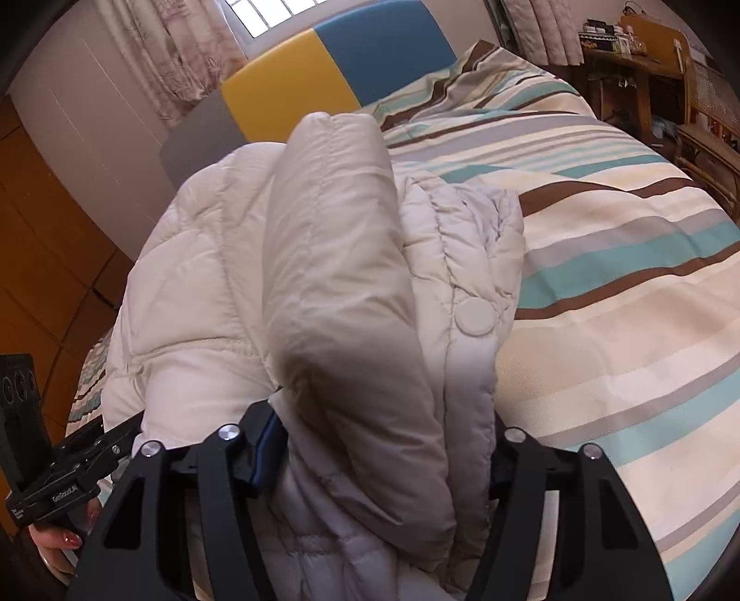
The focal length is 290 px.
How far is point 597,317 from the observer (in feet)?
0.40

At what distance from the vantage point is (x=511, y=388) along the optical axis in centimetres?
12.8

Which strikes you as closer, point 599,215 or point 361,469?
point 361,469

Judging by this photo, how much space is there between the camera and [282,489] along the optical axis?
80 millimetres

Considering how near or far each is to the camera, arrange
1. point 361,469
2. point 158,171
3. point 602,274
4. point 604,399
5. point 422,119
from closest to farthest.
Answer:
point 361,469 → point 604,399 → point 602,274 → point 422,119 → point 158,171

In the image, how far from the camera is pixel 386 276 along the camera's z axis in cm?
8.1

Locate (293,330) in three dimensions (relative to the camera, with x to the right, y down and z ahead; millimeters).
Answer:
(-21, 6, 75)

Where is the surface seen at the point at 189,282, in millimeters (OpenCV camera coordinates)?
(-98, -15, 133)

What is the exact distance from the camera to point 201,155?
0.79 meters

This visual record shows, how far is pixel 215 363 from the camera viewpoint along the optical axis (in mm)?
112

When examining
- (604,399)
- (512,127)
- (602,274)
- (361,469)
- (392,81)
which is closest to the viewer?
(361,469)

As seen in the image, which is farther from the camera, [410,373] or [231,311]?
[231,311]

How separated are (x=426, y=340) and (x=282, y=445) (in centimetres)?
5.9

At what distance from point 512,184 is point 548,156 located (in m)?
0.09

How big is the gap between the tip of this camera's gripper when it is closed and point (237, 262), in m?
0.09

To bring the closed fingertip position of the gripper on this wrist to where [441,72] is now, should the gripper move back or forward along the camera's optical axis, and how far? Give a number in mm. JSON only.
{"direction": "forward", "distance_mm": 502}

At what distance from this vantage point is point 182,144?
0.77 meters

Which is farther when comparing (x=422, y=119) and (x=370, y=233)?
(x=422, y=119)

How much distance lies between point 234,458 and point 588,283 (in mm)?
190

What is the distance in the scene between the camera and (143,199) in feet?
3.71

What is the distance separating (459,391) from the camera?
0.08 m

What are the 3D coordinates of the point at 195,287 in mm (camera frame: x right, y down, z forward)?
(-92, -12, 131)

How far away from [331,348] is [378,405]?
1.9cm

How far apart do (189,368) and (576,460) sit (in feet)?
0.51

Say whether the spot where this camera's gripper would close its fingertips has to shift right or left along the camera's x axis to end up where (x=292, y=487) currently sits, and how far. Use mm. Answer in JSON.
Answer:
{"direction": "left", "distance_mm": 27}

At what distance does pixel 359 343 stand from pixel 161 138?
1.55m

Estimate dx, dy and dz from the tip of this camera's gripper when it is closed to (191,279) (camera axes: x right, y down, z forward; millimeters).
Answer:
(-98, -53, 4)
